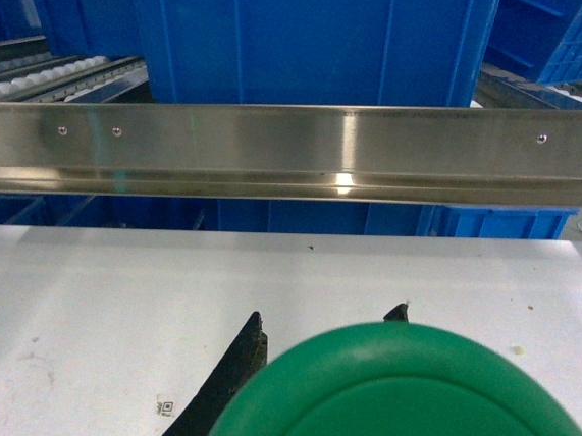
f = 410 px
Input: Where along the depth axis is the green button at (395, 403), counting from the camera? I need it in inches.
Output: I'd say 2.5 in.
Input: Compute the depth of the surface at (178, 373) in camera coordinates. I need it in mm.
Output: Close to 358 mm.
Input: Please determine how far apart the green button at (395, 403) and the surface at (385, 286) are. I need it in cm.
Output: It's about 38.7 cm.
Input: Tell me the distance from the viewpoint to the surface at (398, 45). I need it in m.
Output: It's roughly 0.373 m from the lens.
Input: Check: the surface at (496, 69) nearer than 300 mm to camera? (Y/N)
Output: N
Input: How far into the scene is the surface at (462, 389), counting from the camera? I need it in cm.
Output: About 6.4 cm from the camera.
